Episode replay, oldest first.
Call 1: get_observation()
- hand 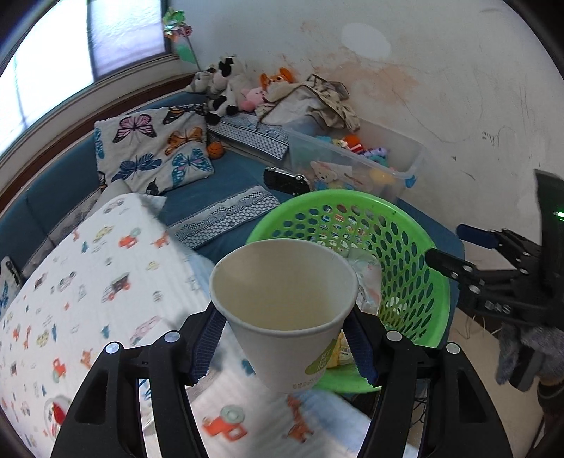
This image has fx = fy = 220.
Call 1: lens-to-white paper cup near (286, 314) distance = 0.127 metres.
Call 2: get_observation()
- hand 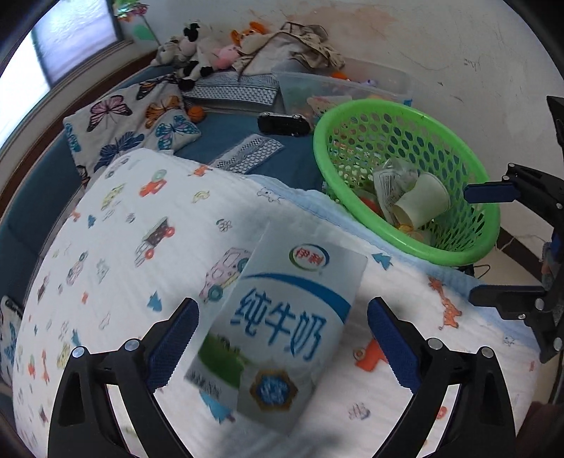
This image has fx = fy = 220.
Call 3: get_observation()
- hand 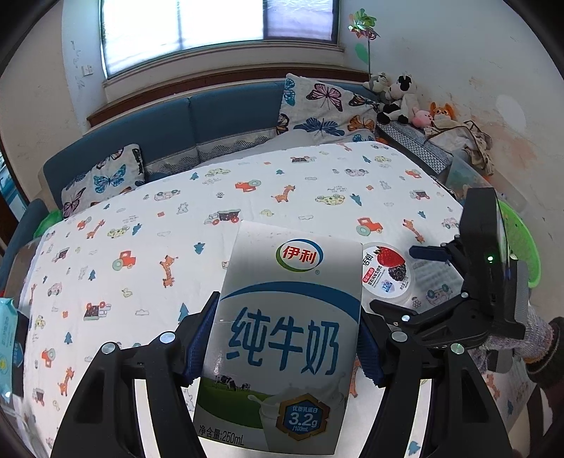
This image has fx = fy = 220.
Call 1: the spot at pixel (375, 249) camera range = 0.355 metres.
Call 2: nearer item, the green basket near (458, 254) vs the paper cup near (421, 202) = The green basket.
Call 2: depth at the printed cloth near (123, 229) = 0.200 metres.
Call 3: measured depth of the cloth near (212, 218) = 0.318 metres.
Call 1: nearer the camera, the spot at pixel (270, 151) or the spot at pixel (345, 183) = The spot at pixel (345, 183).
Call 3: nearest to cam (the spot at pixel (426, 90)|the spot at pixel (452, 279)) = The spot at pixel (452, 279).
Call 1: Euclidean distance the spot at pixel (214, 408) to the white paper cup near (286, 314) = 0.127 metres.
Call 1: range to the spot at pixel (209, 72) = 0.919 metres.
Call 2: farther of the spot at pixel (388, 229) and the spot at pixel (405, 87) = The spot at pixel (405, 87).
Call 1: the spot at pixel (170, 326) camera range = 0.197 metres.
